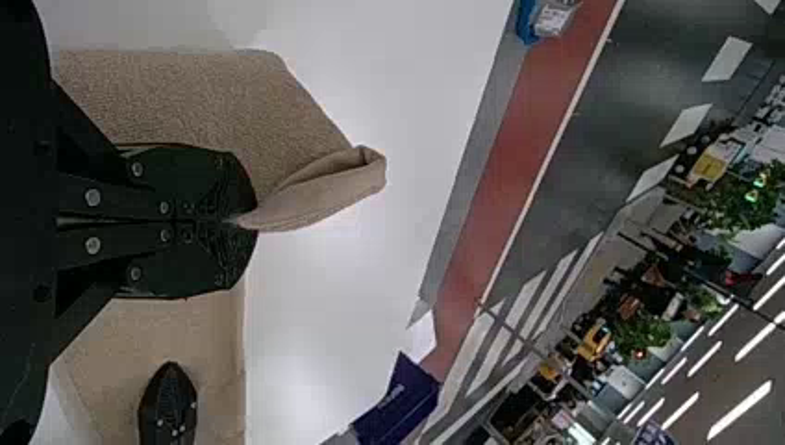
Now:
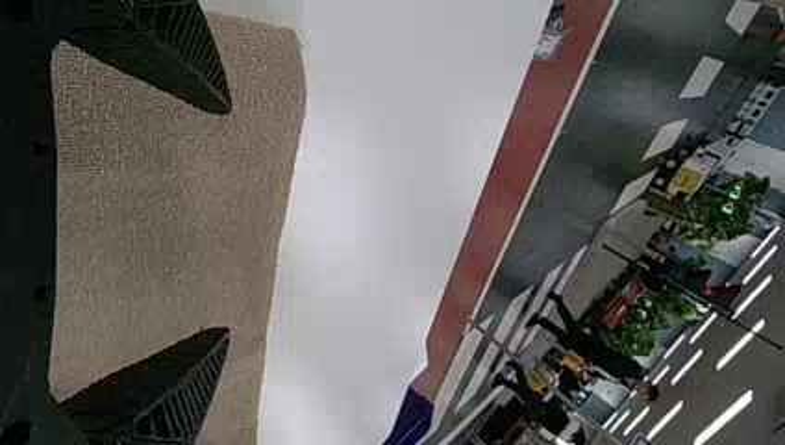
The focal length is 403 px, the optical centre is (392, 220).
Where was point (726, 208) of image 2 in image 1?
[750, 197]
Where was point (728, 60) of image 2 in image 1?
[757, 41]
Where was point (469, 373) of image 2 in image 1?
[480, 357]
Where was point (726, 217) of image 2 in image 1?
[750, 206]
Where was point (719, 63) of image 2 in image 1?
[747, 45]
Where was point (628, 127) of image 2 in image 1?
[645, 110]
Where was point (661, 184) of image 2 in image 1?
[681, 171]
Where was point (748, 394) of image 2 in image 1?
[767, 384]
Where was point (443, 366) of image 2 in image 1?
[453, 347]
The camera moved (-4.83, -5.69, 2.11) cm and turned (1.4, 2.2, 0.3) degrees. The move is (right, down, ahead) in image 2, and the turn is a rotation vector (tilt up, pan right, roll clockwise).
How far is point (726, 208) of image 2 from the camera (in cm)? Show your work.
In image 1: (750, 197)
Lens distortion: small
Corrected for the turn = (750, 197) rotated by (-1.4, -2.2, -0.3) degrees = (723, 206)
Parallax in x = 723 - 726 = -3 px, too small to triangulate
Depth: about 730.3 cm
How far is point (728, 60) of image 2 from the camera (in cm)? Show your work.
In image 1: (757, 41)
Lens distortion: small
Corrected for the turn = (757, 41) rotated by (-1.4, -2.2, -0.3) degrees = (725, 56)
Parallax in y = 56 - 60 = -4 px, too small to triangulate
Depth: about 616.6 cm
